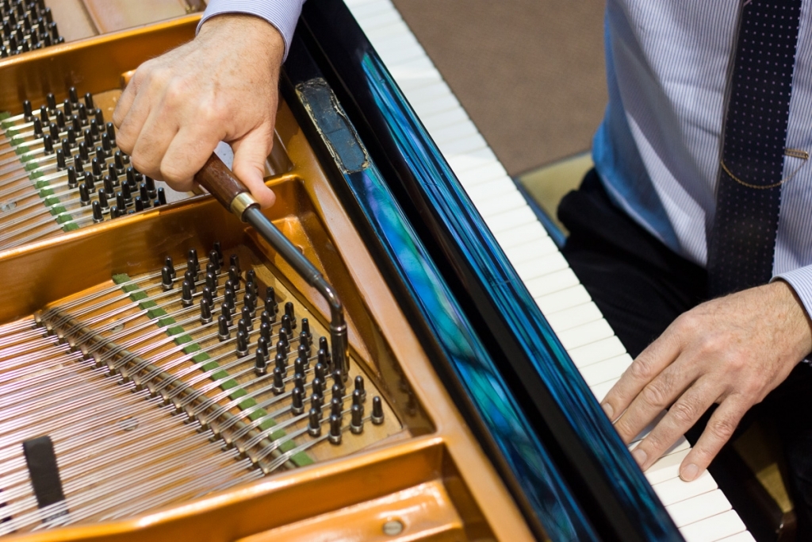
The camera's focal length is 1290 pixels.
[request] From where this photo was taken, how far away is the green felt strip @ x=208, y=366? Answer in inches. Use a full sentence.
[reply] Relative to the camera, the green felt strip @ x=208, y=366 sits at a depth of 36.6 inches.
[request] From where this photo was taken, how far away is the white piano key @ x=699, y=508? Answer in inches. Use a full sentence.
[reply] Relative to the camera, the white piano key @ x=699, y=508 sits at a depth of 35.7 inches.
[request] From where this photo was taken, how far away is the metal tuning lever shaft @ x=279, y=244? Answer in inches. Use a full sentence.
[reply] Relative to the camera, the metal tuning lever shaft @ x=279, y=244 sits at a depth of 34.5 inches.
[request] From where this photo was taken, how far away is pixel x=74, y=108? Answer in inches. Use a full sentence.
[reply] Relative to the camera, pixel x=74, y=108 sits at a depth of 42.5 inches.
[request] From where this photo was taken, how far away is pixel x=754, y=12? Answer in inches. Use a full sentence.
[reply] Relative to the camera, pixel x=754, y=12 sits at a depth of 40.3 inches.
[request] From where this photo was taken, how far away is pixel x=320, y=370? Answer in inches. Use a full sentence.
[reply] Relative to the camera, pixel x=320, y=370 sits at a depth of 35.3 inches.
